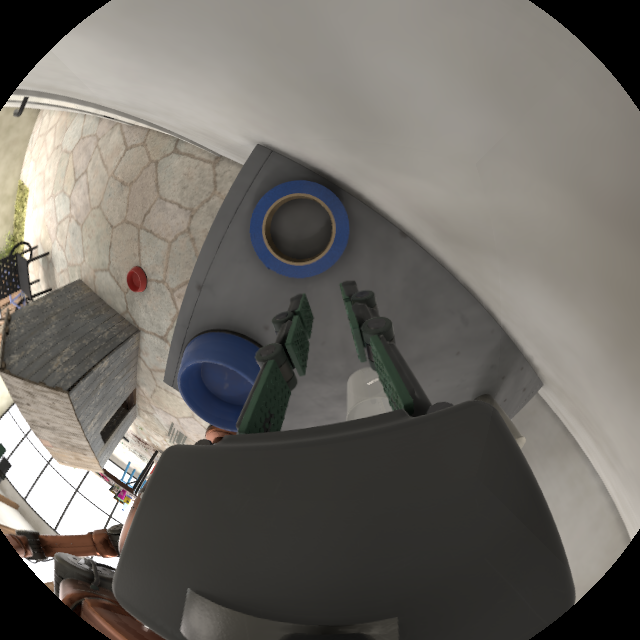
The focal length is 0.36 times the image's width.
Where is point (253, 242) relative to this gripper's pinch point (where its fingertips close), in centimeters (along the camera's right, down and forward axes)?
(-8.1, -8.3, 7.6)

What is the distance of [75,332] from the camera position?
93.1 cm

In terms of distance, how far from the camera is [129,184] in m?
0.949

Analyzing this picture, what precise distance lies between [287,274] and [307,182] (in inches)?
4.23

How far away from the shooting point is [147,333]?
4.585ft

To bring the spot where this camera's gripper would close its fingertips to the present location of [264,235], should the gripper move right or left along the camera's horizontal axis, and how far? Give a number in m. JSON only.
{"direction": "left", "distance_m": 0.067}

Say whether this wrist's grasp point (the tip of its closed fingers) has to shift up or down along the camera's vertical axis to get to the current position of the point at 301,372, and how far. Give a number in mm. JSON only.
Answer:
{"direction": "down", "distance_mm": 36}

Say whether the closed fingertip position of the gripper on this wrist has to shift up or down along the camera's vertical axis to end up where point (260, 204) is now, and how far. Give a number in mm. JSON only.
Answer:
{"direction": "up", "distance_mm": 122}

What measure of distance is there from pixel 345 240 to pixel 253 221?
106 millimetres

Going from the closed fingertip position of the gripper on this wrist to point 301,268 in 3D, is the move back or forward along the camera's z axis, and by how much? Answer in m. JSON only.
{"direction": "forward", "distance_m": 0.087}

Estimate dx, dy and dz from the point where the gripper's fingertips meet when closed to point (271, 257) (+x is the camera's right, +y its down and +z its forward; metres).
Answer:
(-0.060, -0.066, 0.083)

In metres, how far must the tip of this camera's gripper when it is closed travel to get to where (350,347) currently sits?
0.167

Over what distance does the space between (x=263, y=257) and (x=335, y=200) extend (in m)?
0.103

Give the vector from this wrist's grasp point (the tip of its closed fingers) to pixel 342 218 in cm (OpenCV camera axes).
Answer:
(2.0, -10.4, 6.2)

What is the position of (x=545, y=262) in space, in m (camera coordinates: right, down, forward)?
(0.094, -0.024, 0.061)

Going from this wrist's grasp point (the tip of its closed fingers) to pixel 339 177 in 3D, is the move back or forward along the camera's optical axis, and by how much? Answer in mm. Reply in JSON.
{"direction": "forward", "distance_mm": 31}

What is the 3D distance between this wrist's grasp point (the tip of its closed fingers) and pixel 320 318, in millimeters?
139

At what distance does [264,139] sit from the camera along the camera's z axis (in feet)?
0.624

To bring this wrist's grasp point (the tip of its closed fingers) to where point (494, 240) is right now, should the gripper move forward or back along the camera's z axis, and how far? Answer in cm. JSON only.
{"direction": "back", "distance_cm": 8.1}

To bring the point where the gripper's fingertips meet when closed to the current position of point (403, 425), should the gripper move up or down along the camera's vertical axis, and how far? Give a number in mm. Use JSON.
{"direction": "down", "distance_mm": 28}
